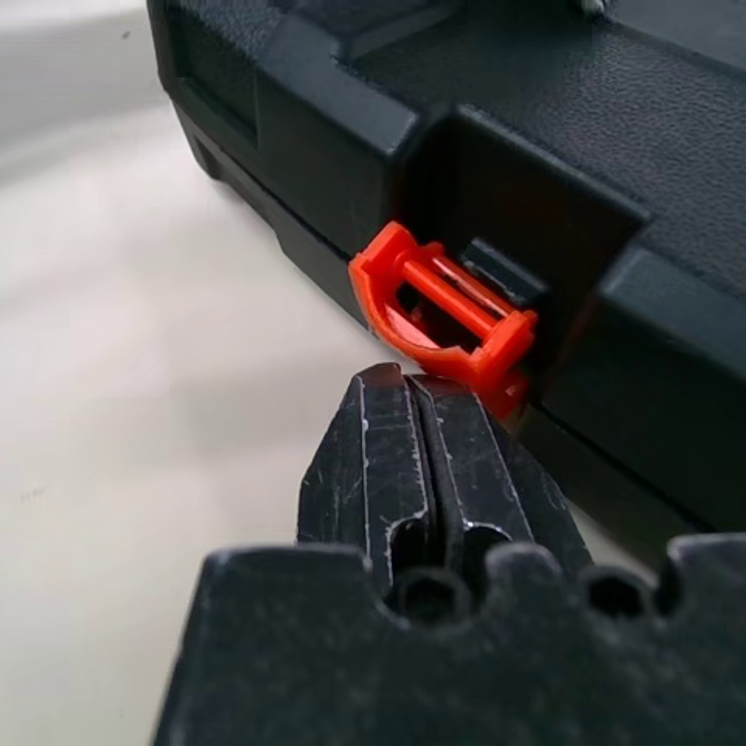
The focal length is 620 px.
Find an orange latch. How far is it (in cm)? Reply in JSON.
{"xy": [446, 313], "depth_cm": 10.5}
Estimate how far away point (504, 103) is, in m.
0.10
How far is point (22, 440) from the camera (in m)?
0.13
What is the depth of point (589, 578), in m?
0.06
